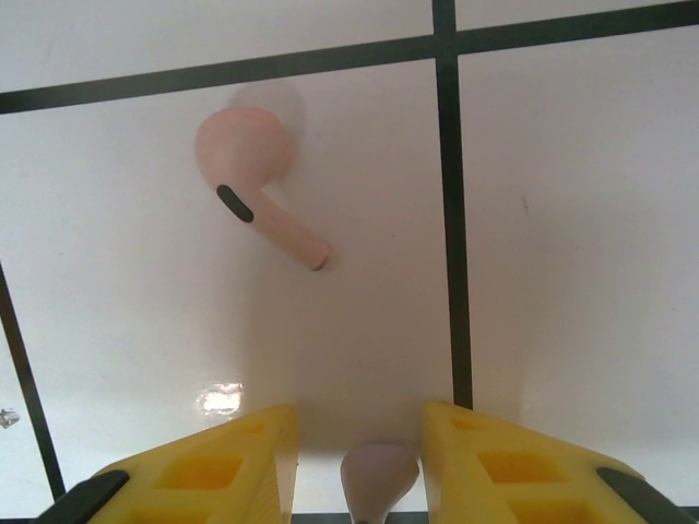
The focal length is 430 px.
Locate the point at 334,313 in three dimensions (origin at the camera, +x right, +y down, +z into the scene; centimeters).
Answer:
(-0.3, 1.0, 8.9)

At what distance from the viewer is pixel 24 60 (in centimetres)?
8.3

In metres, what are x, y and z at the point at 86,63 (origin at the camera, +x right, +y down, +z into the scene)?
(-0.050, -0.039, 0.082)

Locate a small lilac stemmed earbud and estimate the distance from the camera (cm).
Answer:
[379,475], 8.9 cm

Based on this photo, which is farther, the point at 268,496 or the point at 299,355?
the point at 299,355

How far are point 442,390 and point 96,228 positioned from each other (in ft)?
0.263

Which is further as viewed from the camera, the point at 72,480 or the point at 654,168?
the point at 72,480

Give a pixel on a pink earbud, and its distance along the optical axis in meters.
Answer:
(246,153), 0.076 meters

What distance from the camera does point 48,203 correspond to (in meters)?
0.089

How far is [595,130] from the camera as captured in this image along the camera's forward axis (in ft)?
0.253

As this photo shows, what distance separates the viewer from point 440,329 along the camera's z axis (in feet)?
0.289

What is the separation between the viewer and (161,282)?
0.091 meters

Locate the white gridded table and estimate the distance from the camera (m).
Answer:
(569, 218), 0.081 m

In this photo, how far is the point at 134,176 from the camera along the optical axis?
8.6 centimetres

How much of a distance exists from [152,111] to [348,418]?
7.5 centimetres

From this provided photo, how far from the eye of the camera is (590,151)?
7.8 cm

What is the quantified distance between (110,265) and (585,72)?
100 mm

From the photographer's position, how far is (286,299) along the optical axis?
90 mm

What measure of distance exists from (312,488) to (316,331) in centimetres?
3.9
